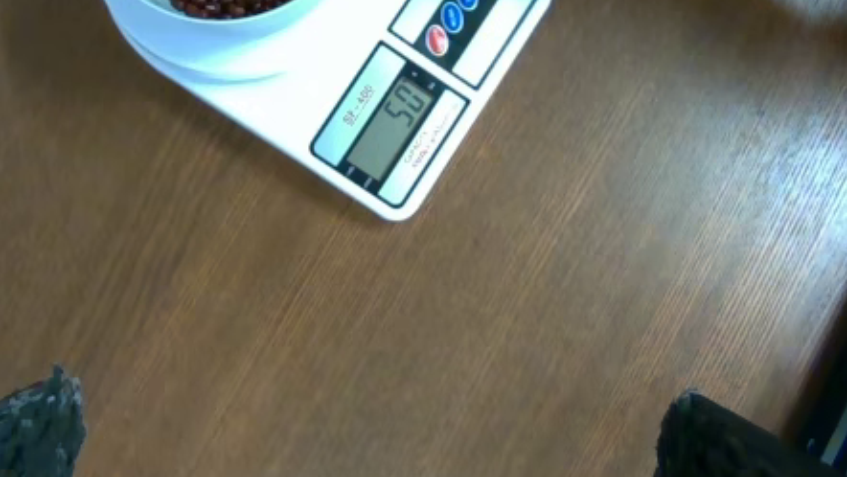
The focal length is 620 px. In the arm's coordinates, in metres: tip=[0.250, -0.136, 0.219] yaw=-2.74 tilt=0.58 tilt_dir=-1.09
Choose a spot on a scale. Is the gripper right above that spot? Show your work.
Scale: at (403, 48)
Spot straight below the gripper: (398, 321)
Gap right in the picture ≈ 0.001 m
Gap up in the picture ≈ 0.138 m
Picture right, in the arm's axes = (cos(yaw), sin(yaw)) = (cos(-2.74), sin(-2.74)) = (-0.920, -0.391)
Picture up, in the arm's axes = (-sin(yaw), cos(yaw)) = (0.391, -0.920)
Move = gap right · picture right + gap up · picture up = 0.001 · (-0.920, -0.391) + 0.138 · (0.391, -0.920) = (0.053, -0.127) m
New position = tip + move = (0.250, -0.136) + (0.053, -0.127) = (0.303, -0.263) m
Length of the move = √(0.053² + (-0.127)²) = 0.138 m
Lined up (within 0.02 m)? 0.138 ≥ 0.02, so no
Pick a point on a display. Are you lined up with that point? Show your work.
Display: at (403, 112)
Spot straight below the gripper: (398, 321)
Gap right in the picture ≈ 0.001 m
Gap up in the picture ≈ 0.106 m
Picture right, in the arm's axes = (cos(yaw), sin(yaw)) = (cos(-2.74), sin(-2.74)) = (-0.920, -0.391)
Picture up, in the arm's axes = (-sin(yaw), cos(yaw)) = (0.391, -0.920)
Move = gap right · picture right + gap up · picture up = 0.001 · (-0.920, -0.391) + 0.106 · (0.391, -0.920) = (0.041, -0.098) m
New position = tip + move = (0.250, -0.136) + (0.041, -0.098) = (0.291, -0.234) m
Length of the move = √(0.041² + (-0.098)²) = 0.106 m
Lined up (within 0.02 m)? 0.106 ≥ 0.02, so no
